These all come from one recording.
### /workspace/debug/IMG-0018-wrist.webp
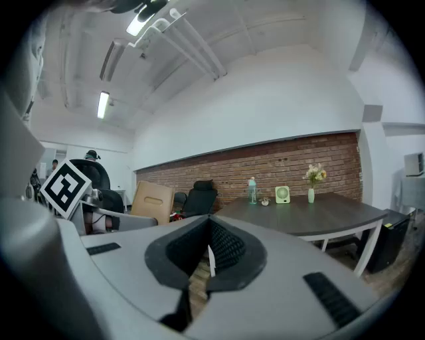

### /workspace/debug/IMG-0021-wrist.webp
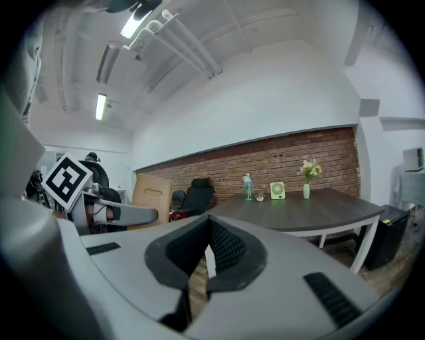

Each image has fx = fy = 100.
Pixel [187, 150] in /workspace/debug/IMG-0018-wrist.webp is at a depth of 1.67 metres.
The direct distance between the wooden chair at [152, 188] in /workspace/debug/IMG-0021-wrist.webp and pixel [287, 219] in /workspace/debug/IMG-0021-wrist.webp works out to 0.66 metres.
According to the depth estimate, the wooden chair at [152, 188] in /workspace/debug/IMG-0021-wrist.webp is 0.18 metres from the camera.
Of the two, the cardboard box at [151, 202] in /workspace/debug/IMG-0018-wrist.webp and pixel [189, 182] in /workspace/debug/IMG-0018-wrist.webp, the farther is pixel [189, 182] in /workspace/debug/IMG-0018-wrist.webp.
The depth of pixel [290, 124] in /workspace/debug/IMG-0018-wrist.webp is 0.90 metres.
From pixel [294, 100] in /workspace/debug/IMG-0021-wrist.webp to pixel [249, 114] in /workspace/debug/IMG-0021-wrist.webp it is 0.58 metres.
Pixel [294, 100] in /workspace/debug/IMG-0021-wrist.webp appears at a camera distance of 0.83 metres.
